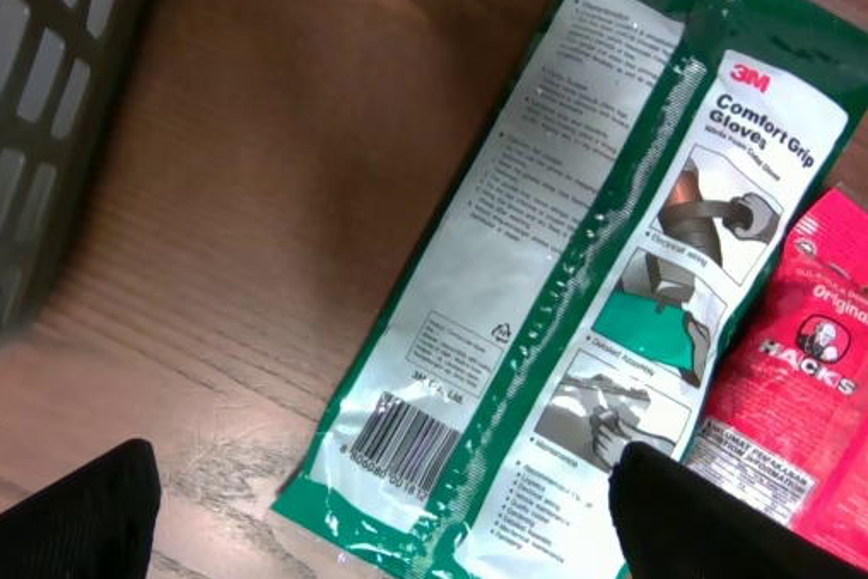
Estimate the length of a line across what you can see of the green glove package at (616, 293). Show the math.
Real size ≈ 12.5 cm
Endpoints: (450, 201), (720, 351)
Apparent size = √((720 − 450)² + (351 − 201)²) = 309 px
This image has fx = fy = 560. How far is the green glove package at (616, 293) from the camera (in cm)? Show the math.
Distance = focal length × real size ÷ apparent size = 560 × 12.5 ÷ 309 = 22.7 cm
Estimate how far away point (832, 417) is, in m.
0.210
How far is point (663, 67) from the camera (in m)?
0.224
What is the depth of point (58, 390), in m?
0.230
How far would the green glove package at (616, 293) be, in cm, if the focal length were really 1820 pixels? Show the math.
Distance = focal length × real size ÷ apparent size = 1820 × 12.5 ÷ 309 = 73.6 cm
